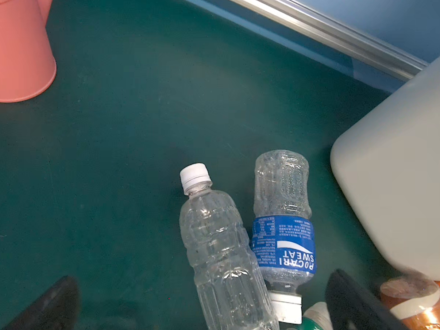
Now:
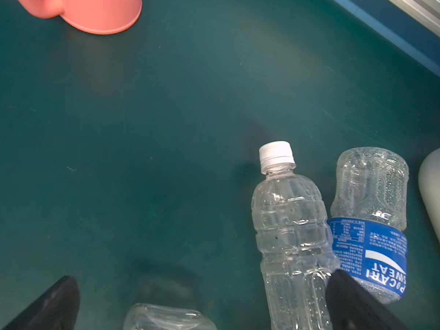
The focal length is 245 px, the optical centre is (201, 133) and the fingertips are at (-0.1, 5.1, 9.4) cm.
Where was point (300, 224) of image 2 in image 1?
[215, 234]
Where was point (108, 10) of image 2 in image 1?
[20, 80]
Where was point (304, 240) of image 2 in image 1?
[221, 247]
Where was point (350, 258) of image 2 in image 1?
[267, 251]
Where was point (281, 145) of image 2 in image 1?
[197, 167]
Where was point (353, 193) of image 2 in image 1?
[266, 193]
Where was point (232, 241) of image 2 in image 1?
[168, 263]
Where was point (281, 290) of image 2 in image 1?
[208, 296]
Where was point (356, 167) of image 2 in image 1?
[266, 170]
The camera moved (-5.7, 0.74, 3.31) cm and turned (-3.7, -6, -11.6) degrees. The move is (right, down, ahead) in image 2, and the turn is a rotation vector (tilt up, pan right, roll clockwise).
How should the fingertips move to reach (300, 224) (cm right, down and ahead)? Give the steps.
Match in image 1: (215, 234)
Lens distortion: small
Without the rotation = (215, 234) rotated by (3.7, 6, 11.6) degrees = (221, 220)
Shift in x = 221 − 300 = -79 px
Pixels from centre = 221 − 201 = 20 px
Depth = (focal length × move right − pixels from centre × move ahead) / shift = (245 × (-5.7) − 20 × 3.31) / (-79) = (-1396.5 − 66.2) / (-79) = -1462.7 / (-79) = 18.5 cm
Right of the camera ≈ 7.4 cm
Down from the camera ≈ 6.4 cm
Offset = (right, down, depth) − fingertips = (7.4, 6.4, 18.5) − (-0.1, 5.1, 9.4) = (7.5, 1.3, 9.1) cm
Between the fingers? no
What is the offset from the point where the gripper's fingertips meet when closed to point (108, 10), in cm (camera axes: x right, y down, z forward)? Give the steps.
Match in image 1: (20, 80)
Lens distortion: small
Without the rotation = (20, 80) rotated by (3.7, 6, 11.6) degrees = (69, 36)
Shift in x = 69 − 108 = -39 px
Pixels from centre = 69 − 201 = -132 px
Depth = (focal length × move right − pixels from centre × move ahead) / shift = (245 × (-5.7) − (-132) × 3.31) / (-39) = (-1396.5 − (-436.92)) / (-39) = -959.58 / (-39) = 24.6 cm
Right of the camera ≈ -9.4 cm
Down from the camera ≈ -11.7 cm
Offset = (right, down, depth) − fingertips = (-9.4, -11.7, 24.6) − (-0.1, 5.1, 9.4) = (-9.3, -16.8, 15.2) cm
Between the fingers? no
